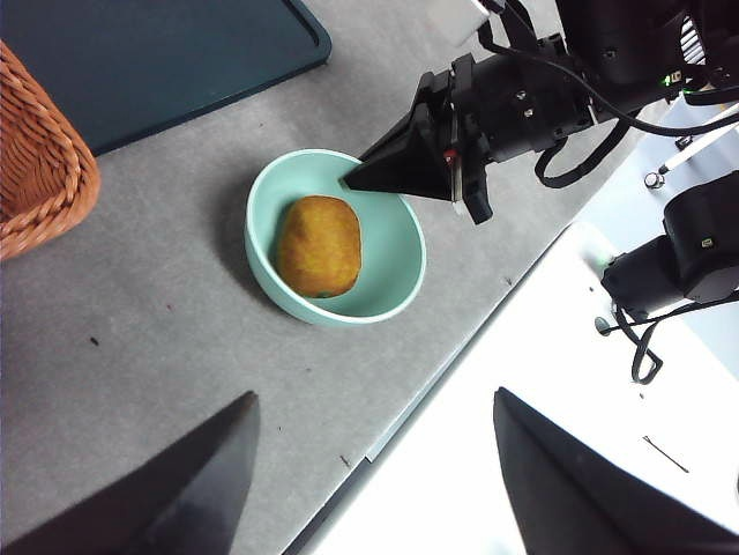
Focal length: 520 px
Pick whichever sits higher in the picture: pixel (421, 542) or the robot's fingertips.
the robot's fingertips

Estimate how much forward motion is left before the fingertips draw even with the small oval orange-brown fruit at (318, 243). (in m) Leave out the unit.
0.205

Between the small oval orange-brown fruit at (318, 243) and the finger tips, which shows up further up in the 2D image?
the small oval orange-brown fruit at (318, 243)

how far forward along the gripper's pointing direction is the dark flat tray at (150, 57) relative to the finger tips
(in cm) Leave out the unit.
29.8

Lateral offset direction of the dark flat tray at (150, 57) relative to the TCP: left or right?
left

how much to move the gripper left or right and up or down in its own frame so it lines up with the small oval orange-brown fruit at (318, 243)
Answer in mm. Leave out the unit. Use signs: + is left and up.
[+38, -22]

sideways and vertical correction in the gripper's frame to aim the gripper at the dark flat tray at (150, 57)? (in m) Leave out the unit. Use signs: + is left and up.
[+0.162, +0.087]

